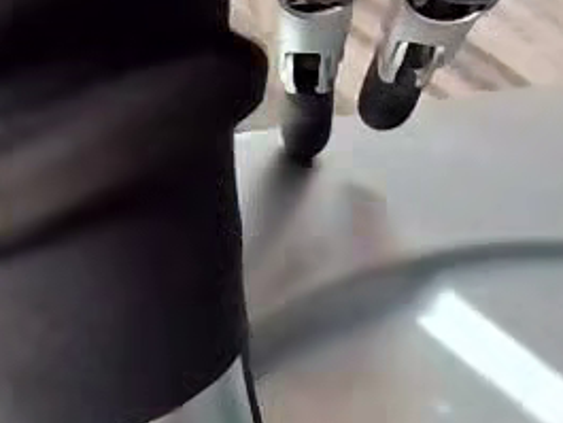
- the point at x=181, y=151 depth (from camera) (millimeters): 49
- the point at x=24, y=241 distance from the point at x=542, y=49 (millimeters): 472
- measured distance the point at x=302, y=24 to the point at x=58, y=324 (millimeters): 129
